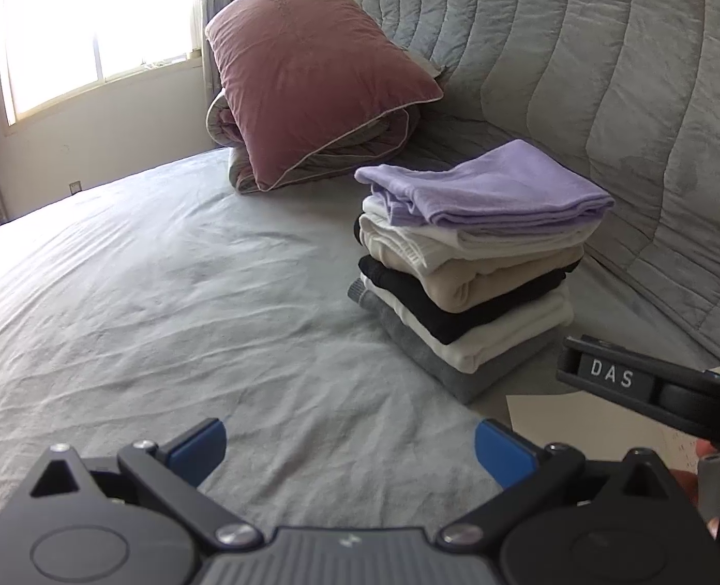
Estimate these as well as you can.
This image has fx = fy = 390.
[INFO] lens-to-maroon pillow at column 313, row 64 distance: 0.661 meters
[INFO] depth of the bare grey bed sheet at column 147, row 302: 0.530 meters
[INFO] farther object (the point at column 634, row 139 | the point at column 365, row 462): The point at column 634, row 139
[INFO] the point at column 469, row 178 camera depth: 0.334 meters
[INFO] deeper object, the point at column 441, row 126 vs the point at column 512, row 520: The point at column 441, row 126
